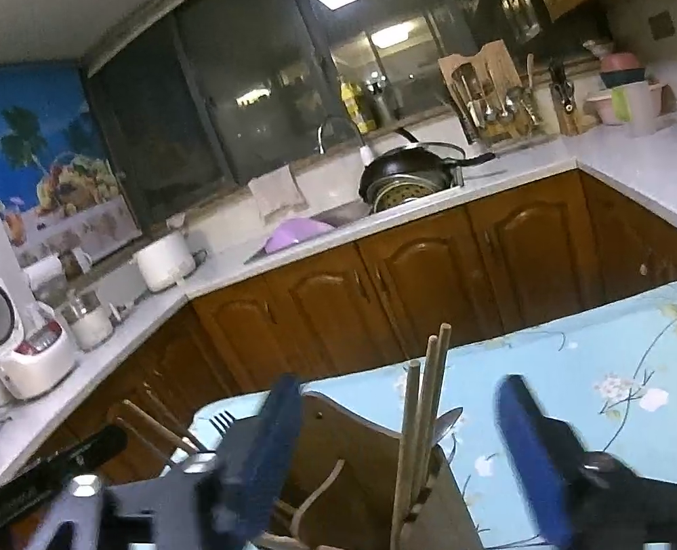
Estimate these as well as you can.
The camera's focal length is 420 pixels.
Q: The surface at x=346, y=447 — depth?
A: About 23.3 centimeters
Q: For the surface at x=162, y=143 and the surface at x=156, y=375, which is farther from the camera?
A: The surface at x=162, y=143
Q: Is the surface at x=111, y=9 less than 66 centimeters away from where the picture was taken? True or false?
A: False
